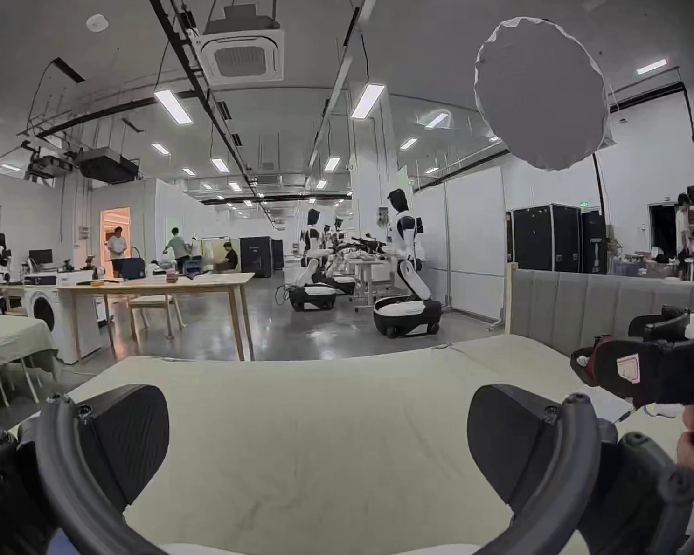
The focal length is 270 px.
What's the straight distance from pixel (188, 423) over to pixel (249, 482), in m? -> Just about 0.31 metres.
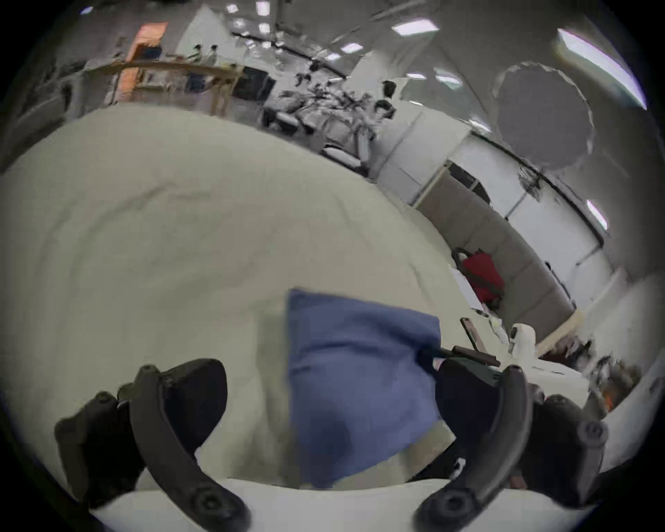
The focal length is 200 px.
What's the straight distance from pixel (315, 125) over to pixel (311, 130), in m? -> Just about 0.15 metres.
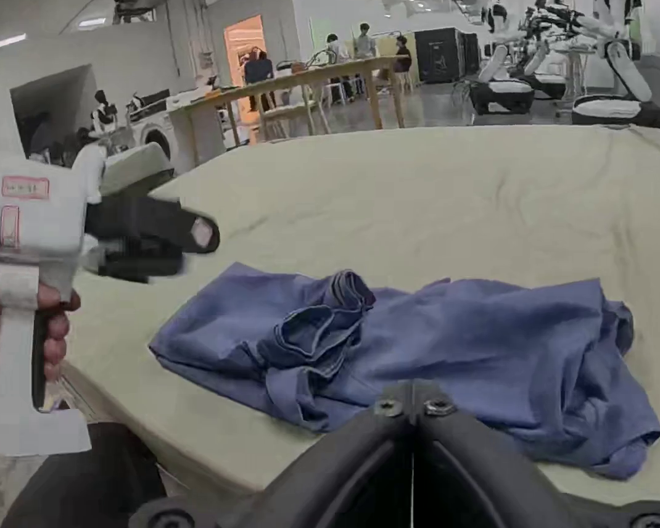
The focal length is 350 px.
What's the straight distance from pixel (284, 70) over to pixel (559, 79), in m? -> Just about 3.69 metres.
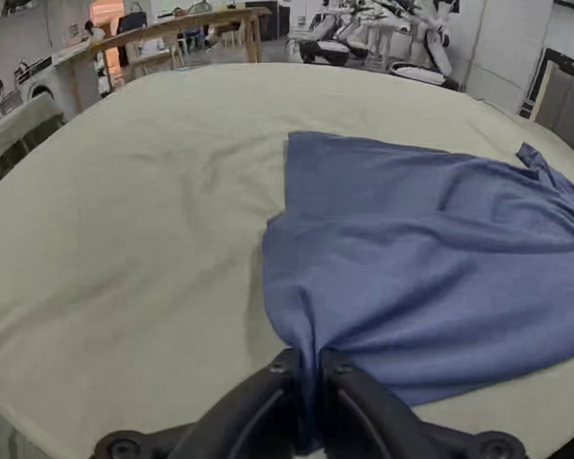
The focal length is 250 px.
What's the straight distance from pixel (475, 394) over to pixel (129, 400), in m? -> Just about 0.22 metres.
